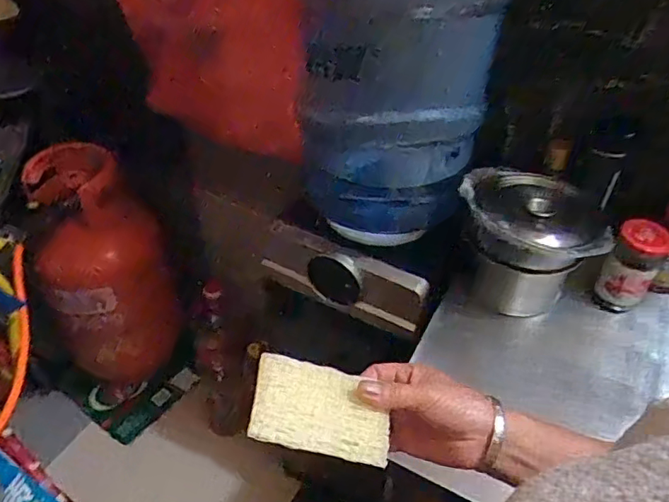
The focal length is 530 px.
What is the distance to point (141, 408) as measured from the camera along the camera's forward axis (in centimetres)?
149.6

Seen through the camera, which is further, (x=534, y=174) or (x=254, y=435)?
(x=534, y=174)

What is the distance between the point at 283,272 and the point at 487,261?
0.334 meters

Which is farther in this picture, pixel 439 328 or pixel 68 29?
pixel 68 29

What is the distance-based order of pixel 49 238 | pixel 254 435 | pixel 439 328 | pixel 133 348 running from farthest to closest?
pixel 133 348, pixel 49 238, pixel 439 328, pixel 254 435

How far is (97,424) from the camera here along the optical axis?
1450mm

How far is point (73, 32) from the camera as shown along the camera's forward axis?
50.02 inches

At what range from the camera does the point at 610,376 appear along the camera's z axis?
667mm

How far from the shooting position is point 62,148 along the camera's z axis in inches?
47.16

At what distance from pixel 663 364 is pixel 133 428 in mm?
1302

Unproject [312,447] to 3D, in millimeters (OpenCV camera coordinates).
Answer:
(-16, 145, 393)

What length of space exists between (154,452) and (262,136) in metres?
1.027

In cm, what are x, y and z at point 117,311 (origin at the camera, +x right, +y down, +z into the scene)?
(-53.6, 15.0, 132.3)

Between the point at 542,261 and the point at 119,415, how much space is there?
1259mm

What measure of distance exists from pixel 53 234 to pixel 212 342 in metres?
0.445

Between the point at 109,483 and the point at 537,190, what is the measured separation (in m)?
1.268

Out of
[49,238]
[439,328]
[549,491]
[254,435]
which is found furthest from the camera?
[49,238]

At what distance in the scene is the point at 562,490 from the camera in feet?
0.913

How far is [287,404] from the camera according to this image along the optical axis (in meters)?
0.404

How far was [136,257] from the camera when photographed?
51.10 inches

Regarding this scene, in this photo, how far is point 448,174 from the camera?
0.694 meters

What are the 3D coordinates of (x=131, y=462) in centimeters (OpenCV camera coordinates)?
(-53.9, 56.0, 141.9)

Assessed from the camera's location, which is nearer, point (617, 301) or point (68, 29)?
point (617, 301)
